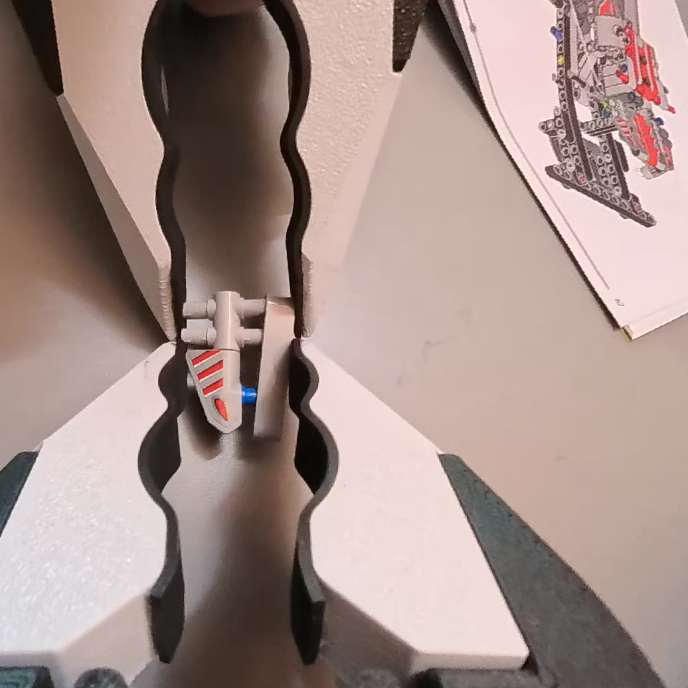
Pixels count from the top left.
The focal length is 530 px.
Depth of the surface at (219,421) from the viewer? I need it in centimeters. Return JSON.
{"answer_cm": 13.4}
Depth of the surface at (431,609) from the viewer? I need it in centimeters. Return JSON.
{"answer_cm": 6.8}
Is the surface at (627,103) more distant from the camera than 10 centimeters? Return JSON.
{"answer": true}
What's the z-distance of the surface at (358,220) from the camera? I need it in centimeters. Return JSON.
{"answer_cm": 19.3}
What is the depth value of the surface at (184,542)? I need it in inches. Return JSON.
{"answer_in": 5.2}
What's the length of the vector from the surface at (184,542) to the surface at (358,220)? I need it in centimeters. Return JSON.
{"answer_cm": 12.1}
